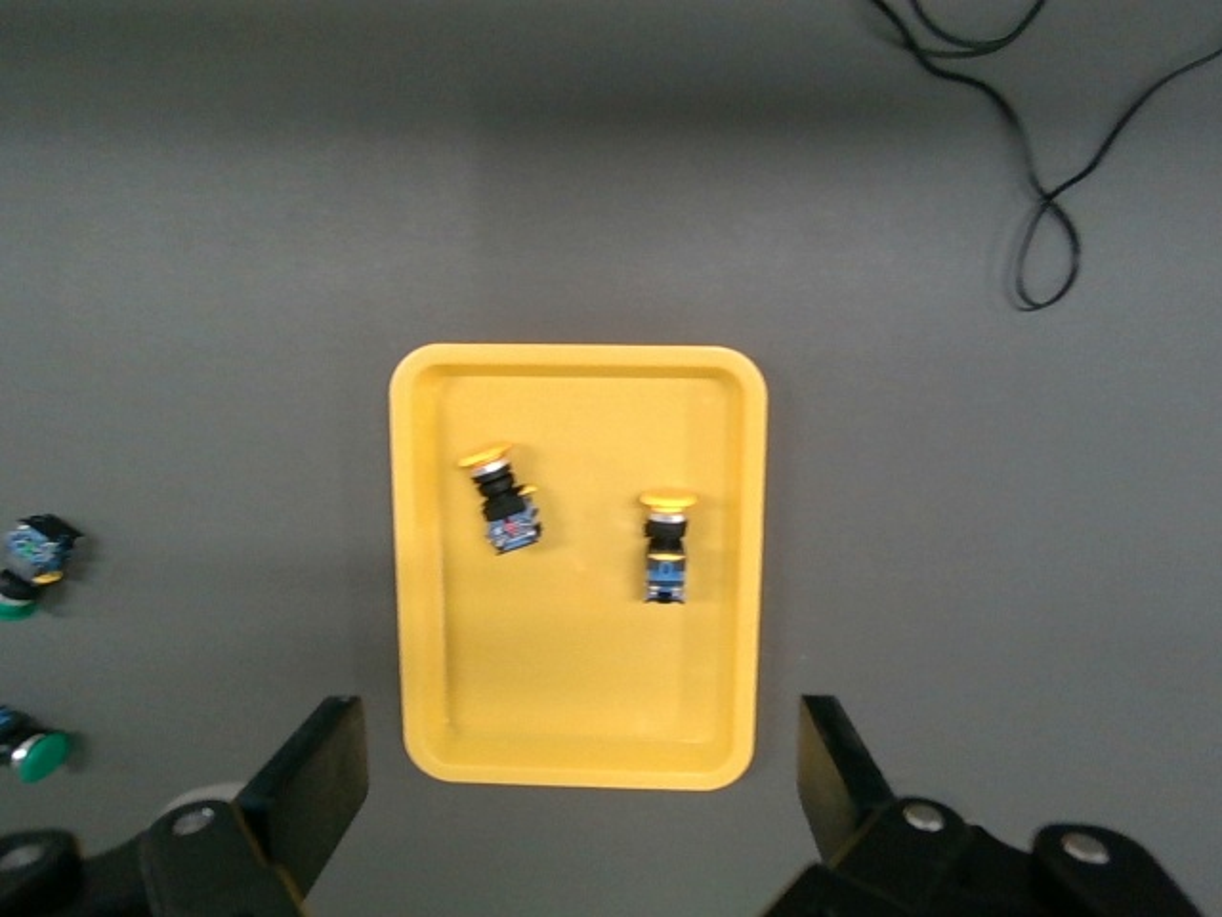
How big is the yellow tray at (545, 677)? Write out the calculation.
True span ~ 33.3 cm
Opposite edges: (574, 783), (578, 345)
Span in the image = sqrt((578 - 574)**2 + (783 - 345)**2) = 438 px
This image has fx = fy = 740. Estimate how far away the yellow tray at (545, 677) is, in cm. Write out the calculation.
Depth = focal length * true span / span in the image = 740 * 33.3 / 438 = 56.3 cm
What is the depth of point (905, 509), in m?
0.547
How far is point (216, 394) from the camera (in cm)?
56.5
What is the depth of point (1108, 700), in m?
0.560
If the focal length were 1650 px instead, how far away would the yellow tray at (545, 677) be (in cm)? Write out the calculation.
Depth = focal length * true span / span in the image = 1650 * 33.3 / 438 = 125.4 cm
